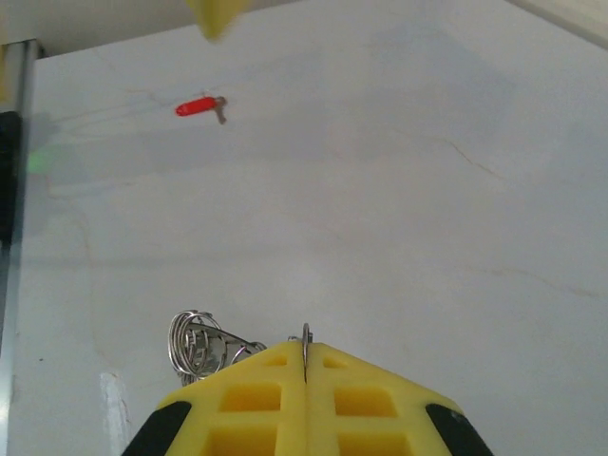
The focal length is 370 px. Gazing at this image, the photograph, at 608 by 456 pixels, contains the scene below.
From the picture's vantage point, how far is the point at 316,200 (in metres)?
0.338

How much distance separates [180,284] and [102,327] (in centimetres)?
6.2

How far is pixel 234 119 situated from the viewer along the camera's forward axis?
0.421 m

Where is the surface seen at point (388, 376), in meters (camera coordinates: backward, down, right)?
(-0.073, 0.029, 0.017)

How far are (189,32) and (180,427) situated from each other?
62.3 cm

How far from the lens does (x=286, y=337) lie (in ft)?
0.851

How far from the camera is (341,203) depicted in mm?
334

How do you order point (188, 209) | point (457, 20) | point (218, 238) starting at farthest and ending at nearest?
point (457, 20), point (188, 209), point (218, 238)

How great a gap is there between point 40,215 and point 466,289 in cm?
37.5

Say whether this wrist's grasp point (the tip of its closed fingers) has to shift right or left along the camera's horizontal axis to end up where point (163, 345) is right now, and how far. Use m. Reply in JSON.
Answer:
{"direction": "left", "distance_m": 0.098}

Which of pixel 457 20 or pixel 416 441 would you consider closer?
pixel 416 441

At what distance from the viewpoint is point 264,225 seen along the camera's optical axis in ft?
1.060

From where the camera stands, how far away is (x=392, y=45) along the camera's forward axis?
20.09 inches

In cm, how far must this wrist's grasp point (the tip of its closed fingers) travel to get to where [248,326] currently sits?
18.0

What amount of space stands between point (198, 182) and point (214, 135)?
0.240ft

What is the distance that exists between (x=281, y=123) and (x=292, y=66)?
120 millimetres

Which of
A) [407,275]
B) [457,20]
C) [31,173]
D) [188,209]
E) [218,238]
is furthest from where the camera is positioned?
[457,20]

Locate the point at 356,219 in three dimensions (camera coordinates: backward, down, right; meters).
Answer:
(-0.322, -0.007, 0.047)

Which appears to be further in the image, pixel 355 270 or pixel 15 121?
pixel 15 121

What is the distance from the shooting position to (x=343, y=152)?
37.7 cm

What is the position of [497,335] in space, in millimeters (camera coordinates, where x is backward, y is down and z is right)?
(-253, 74, 133)

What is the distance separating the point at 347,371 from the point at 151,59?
56.2cm

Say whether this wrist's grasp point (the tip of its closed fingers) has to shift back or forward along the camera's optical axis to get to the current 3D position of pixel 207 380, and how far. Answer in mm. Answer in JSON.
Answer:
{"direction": "back", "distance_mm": 23}

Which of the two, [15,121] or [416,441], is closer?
[416,441]

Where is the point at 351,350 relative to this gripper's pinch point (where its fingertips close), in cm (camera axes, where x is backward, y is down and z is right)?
(-15.8, 4.9, 3.2)

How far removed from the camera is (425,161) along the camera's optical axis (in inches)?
14.29

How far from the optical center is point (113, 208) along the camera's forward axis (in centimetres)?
34.4
